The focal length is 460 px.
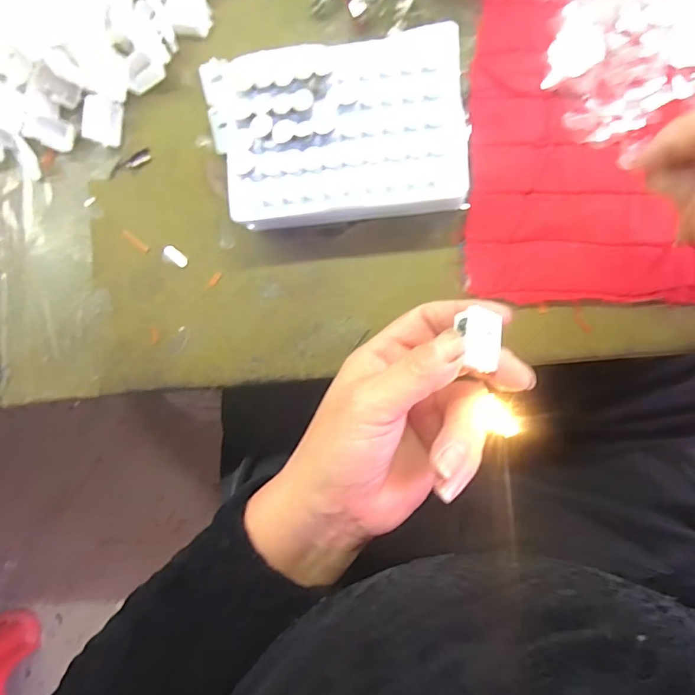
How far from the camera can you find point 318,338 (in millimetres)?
282

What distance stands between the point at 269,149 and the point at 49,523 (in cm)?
129.1

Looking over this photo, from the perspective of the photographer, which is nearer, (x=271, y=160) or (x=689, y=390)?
(x=271, y=160)

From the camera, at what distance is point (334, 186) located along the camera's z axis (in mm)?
254

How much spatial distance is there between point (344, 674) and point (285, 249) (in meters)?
0.218

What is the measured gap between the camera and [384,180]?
0.249 meters

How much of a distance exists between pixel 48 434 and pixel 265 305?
1.103m

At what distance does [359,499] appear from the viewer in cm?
21.5

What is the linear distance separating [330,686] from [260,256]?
22.3 centimetres

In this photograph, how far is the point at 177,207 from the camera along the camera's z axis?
305 mm

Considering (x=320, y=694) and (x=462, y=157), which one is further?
(x=462, y=157)

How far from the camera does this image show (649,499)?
34.4cm

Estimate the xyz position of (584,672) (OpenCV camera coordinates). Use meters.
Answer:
(0.076, 0.104, 0.145)

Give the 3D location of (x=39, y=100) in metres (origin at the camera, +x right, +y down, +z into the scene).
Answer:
(-0.205, -0.165, 0.313)

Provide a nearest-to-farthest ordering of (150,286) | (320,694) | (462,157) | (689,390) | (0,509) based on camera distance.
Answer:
(320,694), (462,157), (150,286), (689,390), (0,509)

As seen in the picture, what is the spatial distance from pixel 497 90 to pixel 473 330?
15.2 centimetres

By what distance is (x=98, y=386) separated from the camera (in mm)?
307

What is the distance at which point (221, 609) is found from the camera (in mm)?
227

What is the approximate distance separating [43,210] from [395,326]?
0.869 feet

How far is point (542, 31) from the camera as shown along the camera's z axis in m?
0.257

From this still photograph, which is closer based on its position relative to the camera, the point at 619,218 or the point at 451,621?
the point at 451,621

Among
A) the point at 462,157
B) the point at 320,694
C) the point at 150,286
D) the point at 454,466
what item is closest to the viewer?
the point at 320,694

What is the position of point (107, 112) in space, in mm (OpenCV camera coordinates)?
(-157, -154, 305)
